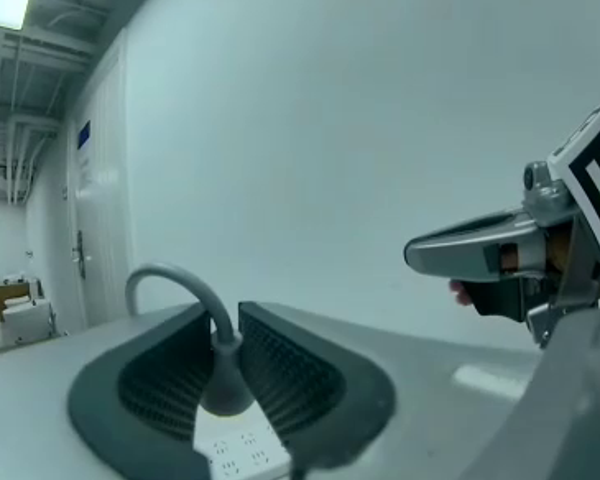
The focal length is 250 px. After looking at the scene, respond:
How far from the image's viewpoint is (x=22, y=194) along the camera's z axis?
8.115ft

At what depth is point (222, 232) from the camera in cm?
59.9

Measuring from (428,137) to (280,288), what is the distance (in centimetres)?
39.4

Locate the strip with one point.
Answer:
(244, 461)

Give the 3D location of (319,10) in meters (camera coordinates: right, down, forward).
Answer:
(0.074, -0.452, 0.386)

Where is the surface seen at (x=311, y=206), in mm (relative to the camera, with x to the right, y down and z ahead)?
(23, -63, 483)

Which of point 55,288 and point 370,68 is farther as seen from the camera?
point 55,288

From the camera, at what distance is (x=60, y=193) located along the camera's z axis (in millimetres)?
1445

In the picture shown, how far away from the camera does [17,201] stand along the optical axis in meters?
2.47

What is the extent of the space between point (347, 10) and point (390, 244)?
43.7 cm

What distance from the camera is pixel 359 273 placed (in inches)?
18.25

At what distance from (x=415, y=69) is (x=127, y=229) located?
1019mm

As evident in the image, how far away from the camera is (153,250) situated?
762 mm

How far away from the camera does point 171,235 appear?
0.70 m

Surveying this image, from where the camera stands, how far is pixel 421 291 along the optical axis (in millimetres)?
422

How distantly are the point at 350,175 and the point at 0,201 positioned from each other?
5.24 m

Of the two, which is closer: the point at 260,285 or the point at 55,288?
the point at 260,285

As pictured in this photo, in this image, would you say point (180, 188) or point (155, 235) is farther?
point (155, 235)
